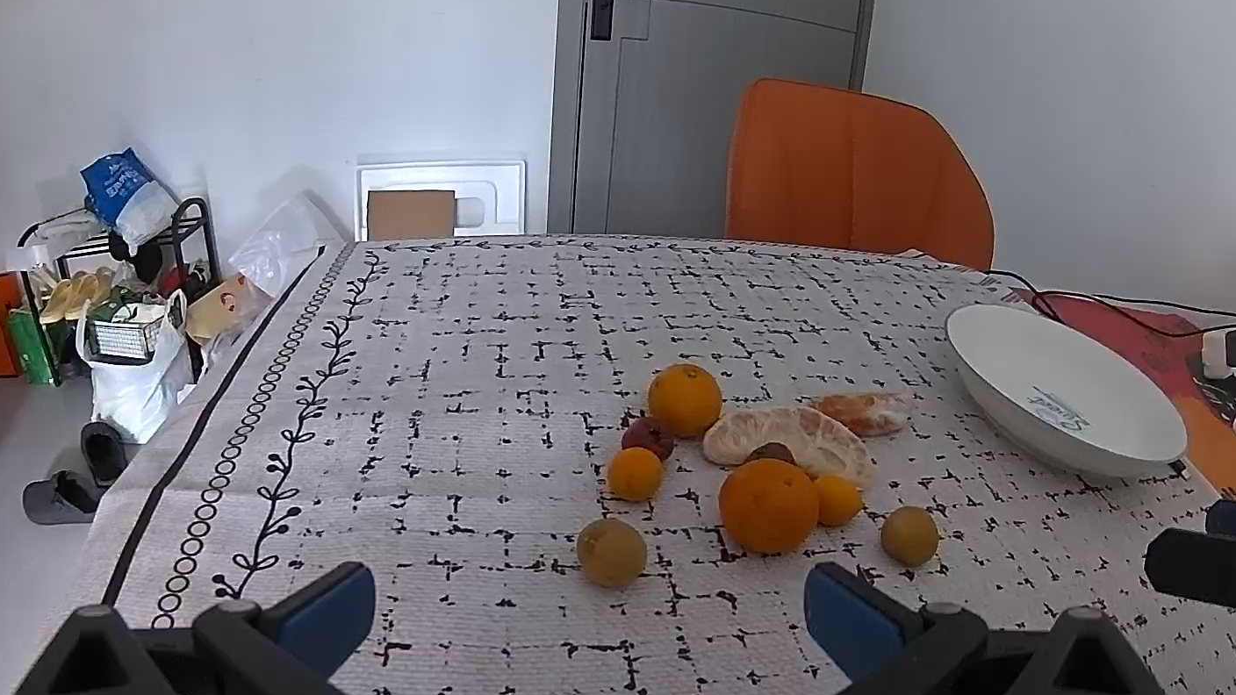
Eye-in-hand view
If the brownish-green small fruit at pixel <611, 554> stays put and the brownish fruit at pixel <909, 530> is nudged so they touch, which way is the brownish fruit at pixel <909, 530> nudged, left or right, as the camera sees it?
Left.
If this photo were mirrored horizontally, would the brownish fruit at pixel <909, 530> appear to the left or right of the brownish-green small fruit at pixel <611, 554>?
Left.
